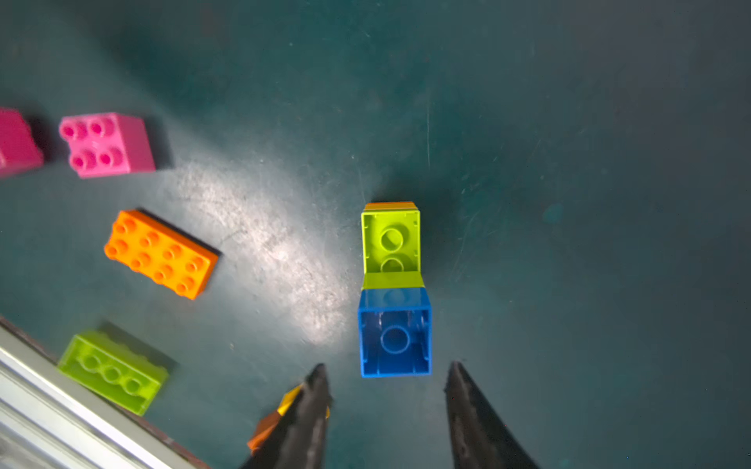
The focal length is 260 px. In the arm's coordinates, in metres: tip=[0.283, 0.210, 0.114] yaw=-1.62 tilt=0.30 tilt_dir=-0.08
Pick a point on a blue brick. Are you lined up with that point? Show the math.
Blue brick: at (394, 333)
Spot straight below the gripper: (383, 333)
Gap right in the image ≈ 0.004 m
Gap up in the image ≈ -0.001 m
Image right, in the arm's axes = (cos(yaw), sin(yaw)) = (cos(-1.62), sin(-1.62)) = (-0.049, -0.999)
Image up, in the arm's axes = (-sin(yaw), cos(yaw)) = (0.999, -0.049)
Move = gap right * image right + gap up * image up = 0.004 * (-0.049, -0.999) + (-0.001) * (0.999, -0.049) = (-0.001, -0.004) m
New position = tip + move = (0.283, 0.210) + (-0.001, -0.004) = (0.282, 0.206) m
Length of the move = sqrt((-0.001)^2 + (-0.004)^2) = 0.004 m
Lined up (within 0.02 m)? 0.004 < 0.02, so yes
